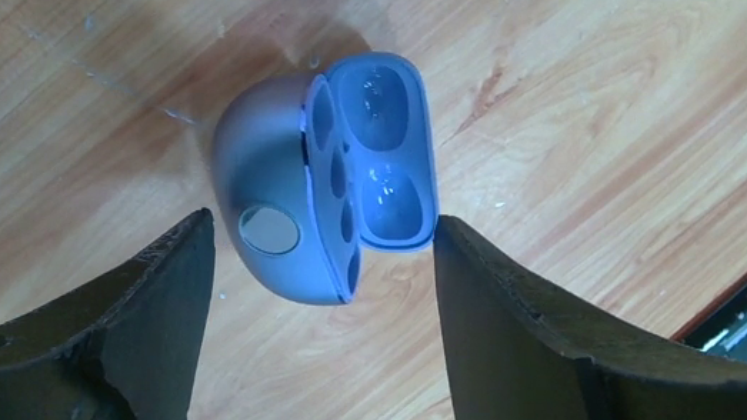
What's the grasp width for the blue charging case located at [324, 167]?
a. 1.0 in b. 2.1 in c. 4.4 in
b.
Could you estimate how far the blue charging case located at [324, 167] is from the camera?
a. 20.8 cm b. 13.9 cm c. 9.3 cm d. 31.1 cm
b.
